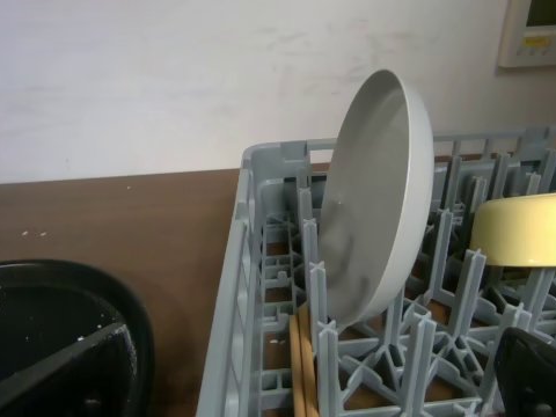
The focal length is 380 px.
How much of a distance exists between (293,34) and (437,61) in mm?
223

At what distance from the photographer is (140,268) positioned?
42.1 centimetres

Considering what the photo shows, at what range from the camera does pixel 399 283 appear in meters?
0.207

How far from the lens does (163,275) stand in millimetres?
407

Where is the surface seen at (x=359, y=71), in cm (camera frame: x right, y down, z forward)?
(12.5, -20.9, 56.2)

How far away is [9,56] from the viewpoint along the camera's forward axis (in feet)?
1.825

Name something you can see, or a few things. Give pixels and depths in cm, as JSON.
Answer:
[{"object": "chopsticks", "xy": [304, 365], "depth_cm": 25.9}]

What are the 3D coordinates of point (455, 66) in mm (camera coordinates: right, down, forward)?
(275, -220, 556)

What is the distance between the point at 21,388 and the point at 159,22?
56.3 centimetres

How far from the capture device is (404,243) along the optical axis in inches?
7.70

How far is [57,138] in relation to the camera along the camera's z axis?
61.4cm

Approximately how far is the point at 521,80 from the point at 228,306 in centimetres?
60.5

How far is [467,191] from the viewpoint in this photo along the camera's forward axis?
444 millimetres

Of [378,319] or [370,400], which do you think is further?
[378,319]

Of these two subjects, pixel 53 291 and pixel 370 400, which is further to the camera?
pixel 53 291

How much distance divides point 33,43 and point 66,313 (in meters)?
0.403

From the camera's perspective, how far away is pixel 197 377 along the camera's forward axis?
29.2 cm

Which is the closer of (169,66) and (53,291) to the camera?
(53,291)
